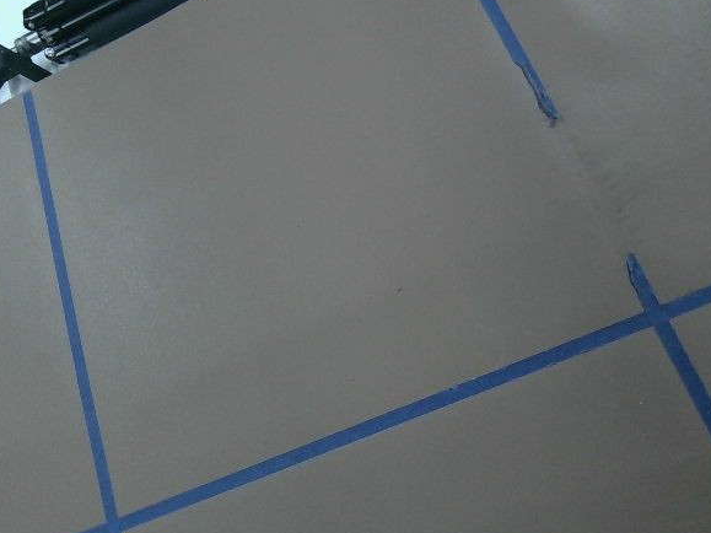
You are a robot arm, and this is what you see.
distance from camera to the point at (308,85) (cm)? 46.2
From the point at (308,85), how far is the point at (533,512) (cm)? 35.1
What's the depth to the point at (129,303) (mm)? 461
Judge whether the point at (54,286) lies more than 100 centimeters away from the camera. No
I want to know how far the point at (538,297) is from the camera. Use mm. 375
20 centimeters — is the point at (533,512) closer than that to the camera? No
